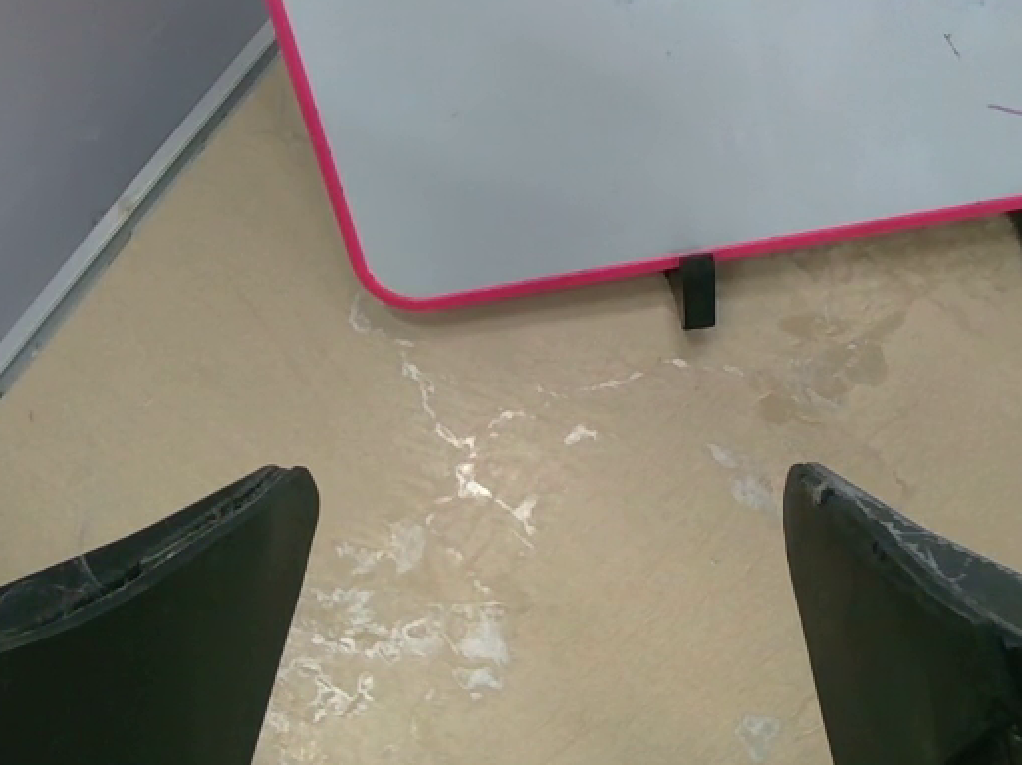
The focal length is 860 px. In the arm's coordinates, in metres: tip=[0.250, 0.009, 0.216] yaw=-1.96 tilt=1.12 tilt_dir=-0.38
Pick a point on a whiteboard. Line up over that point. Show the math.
Whiteboard: pixel (654, 58)
Spot straight below the gripper: (579, 547)
Offset right in the picture ≈ 0.028 m
Offset up in the picture ≈ 0.164 m
Picture right, in the arm's axes = (cos(yaw), sin(yaw)) = (cos(-1.96), sin(-1.96)) = (-0.379, -0.925)
Picture up, in the arm's axes = (-sin(yaw), cos(yaw)) = (0.925, -0.379)
Move = offset right × picture right + offset up × picture up = 0.028 × (-0.379, -0.925) + 0.164 × (0.925, -0.379) = (0.141, -0.088) m
New position = tip + move = (0.250, 0.009) + (0.141, -0.088) = (0.391, -0.079) m
Length of the move = √(0.141² + (-0.088)²) = 0.166 m
Lined up to begin with (within 0.02 m)? 0.166 ≥ 0.02, so no
